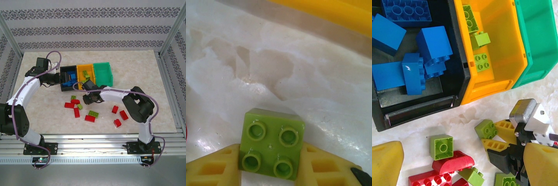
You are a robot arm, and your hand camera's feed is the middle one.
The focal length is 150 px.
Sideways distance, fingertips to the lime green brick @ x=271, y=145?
It's 0.3 cm right.
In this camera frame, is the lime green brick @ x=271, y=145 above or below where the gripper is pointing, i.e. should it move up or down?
Head up to aim at the lime green brick @ x=271, y=145.
